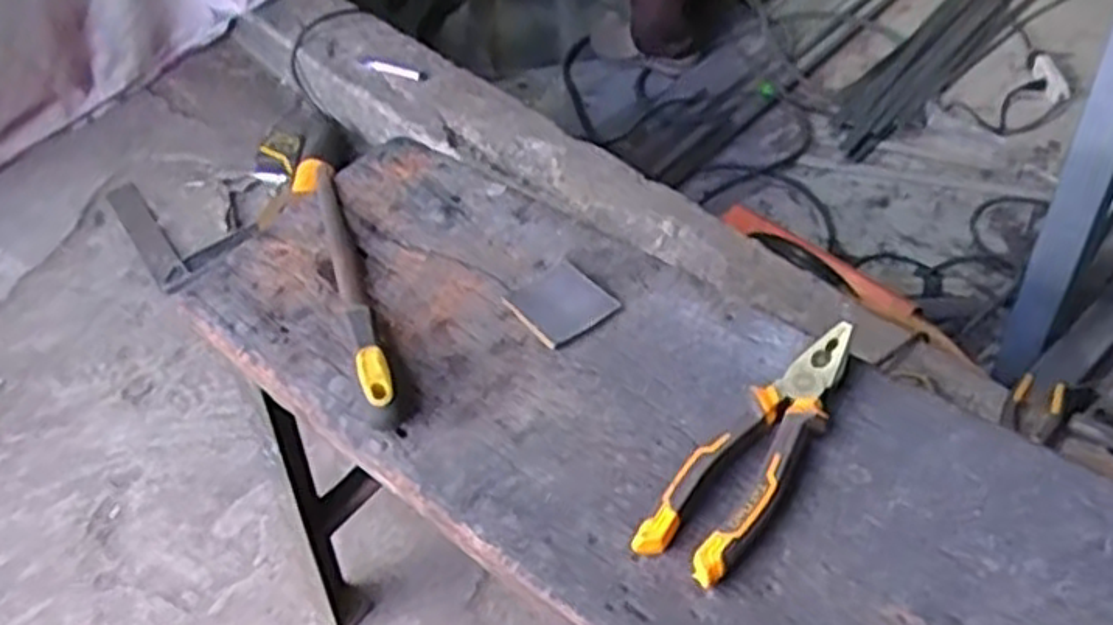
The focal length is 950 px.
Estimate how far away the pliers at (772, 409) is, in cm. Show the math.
Edge pixels: (854, 328), (691, 562)
True size across the view ≈ 16.9 cm
Size in the image = √((854 − 691)² + (562 − 328)²) = 285 px
Depth = focal length × true size ÷ size in the image = 950 × 16.9 ÷ 285 = 56.3 cm
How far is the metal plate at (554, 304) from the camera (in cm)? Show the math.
Edge pixels: (502, 298), (621, 307)
True size across the view ≈ 8.6 cm
Size in the image = √((621 − 502)² + (307 − 298)²) = 119 px
Depth = focal length × true size ÷ size in the image = 950 × 8.6 ÷ 119 = 68.7 cm
